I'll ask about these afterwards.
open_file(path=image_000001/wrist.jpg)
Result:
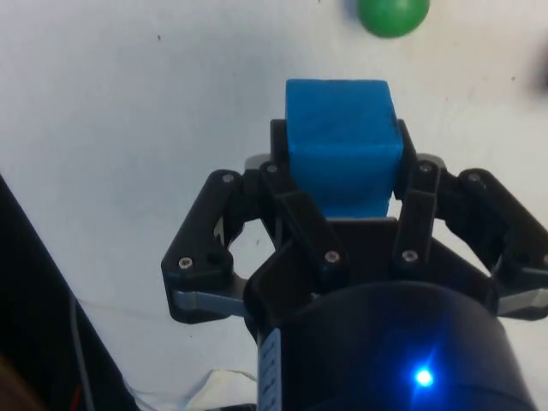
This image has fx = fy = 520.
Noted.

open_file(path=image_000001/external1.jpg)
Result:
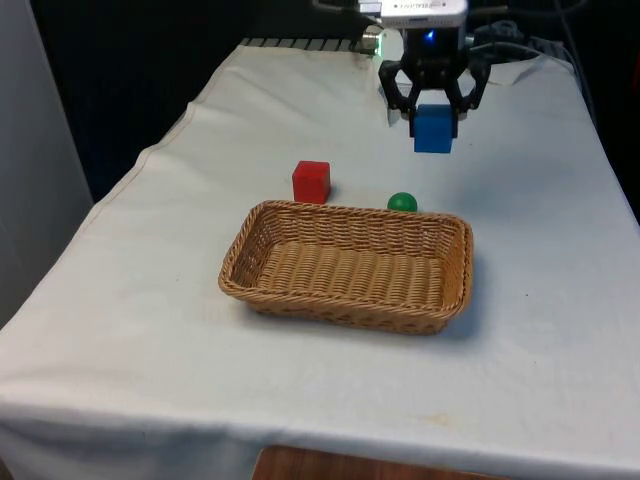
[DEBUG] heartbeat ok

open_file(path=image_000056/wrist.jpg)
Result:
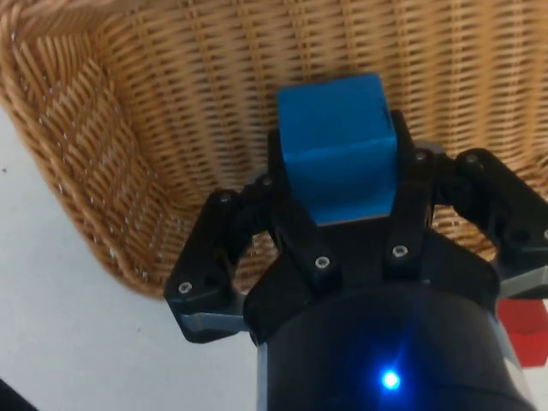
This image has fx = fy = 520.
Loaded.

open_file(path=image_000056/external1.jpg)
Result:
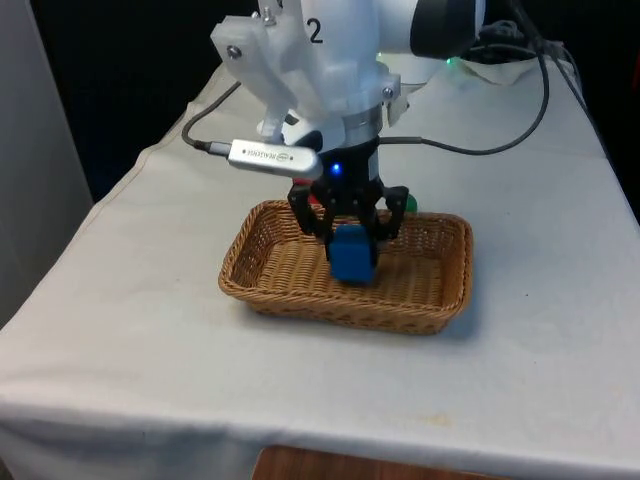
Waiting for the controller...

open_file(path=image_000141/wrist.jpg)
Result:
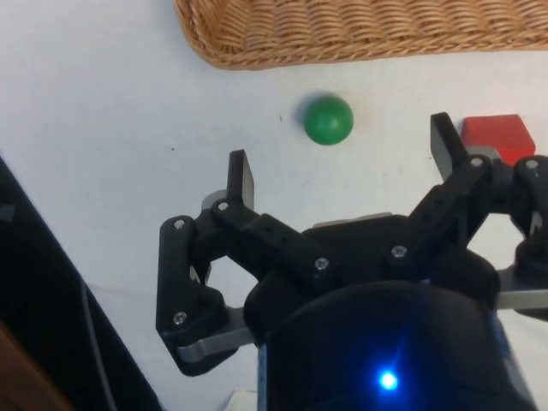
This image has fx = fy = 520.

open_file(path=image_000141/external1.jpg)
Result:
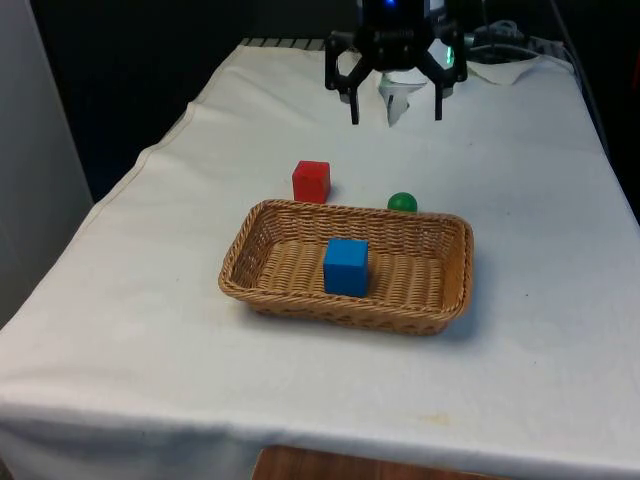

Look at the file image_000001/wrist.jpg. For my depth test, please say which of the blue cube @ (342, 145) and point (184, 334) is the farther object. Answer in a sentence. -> From the camera's viewpoint, the farther of the blue cube @ (342, 145) and point (184, 334) is point (184, 334).
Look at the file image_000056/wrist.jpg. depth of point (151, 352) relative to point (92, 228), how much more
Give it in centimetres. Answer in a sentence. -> Along the optical axis, point (151, 352) lies beyond point (92, 228) by 20 cm.
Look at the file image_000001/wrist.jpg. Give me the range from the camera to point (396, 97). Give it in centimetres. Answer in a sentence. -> Looking through the camera, point (396, 97) is about 39 cm away.
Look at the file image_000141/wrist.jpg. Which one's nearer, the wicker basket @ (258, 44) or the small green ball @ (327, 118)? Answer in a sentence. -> In the depth comparison of the wicker basket @ (258, 44) and the small green ball @ (327, 118), the closer one is the wicker basket.
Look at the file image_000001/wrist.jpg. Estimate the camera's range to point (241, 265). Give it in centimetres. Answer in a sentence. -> Point (241, 265) sits 55 cm from the camera.
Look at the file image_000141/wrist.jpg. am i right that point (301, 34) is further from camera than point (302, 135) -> no
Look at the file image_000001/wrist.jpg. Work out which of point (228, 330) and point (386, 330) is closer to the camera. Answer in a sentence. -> Depth-wise, of point (228, 330) and point (386, 330), the nearer is point (386, 330).
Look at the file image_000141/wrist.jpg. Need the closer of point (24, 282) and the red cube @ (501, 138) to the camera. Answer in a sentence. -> Point (24, 282) and the red cube @ (501, 138) differ in depth, and the closer of them is the red cube @ (501, 138).
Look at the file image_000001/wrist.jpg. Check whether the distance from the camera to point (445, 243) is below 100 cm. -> yes
